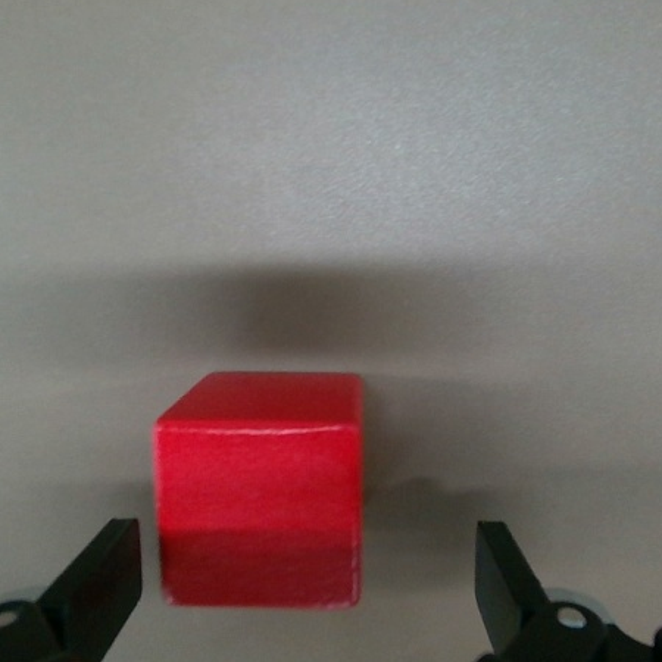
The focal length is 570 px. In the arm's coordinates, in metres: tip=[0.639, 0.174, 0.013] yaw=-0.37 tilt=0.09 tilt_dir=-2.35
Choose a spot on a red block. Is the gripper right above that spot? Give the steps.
Red block: at (256, 489)
Going straight down, the gripper lands at: (310, 533)
Error right in the picture ≈ -0.009 m
Error up in the picture ≈ 0.028 m
Picture right, in the arm's axes = (cos(yaw), sin(yaw)) = (cos(-0.37), sin(-0.37)) = (0.932, -0.362)
Picture up, in the arm's axes = (-sin(yaw), cos(yaw)) = (0.362, 0.932)
Move = error right · picture right + error up · picture up = -0.009 · (0.932, -0.362) + 0.028 · (0.362, 0.932) = (0.002, 0.029) m
Target = tip + move = (0.639, 0.174) + (0.002, 0.029) = (0.641, 0.203) m
Length of the move = √(0.002² + 0.029²) = 0.029 m
Lined up (within 0.02 m)? 0.029 ≥ 0.02, so no
